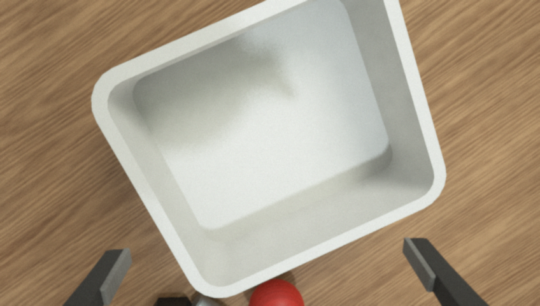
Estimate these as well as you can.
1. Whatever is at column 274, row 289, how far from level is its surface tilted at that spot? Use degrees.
77
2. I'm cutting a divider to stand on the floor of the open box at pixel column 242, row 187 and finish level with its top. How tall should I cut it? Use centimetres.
4.5
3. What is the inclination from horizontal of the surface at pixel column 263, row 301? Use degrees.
64
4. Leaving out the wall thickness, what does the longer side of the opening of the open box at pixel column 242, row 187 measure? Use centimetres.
12.7
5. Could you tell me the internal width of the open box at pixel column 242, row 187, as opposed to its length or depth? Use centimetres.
10.9
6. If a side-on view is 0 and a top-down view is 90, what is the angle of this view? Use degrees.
73
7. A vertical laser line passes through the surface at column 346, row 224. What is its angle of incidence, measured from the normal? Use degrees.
90
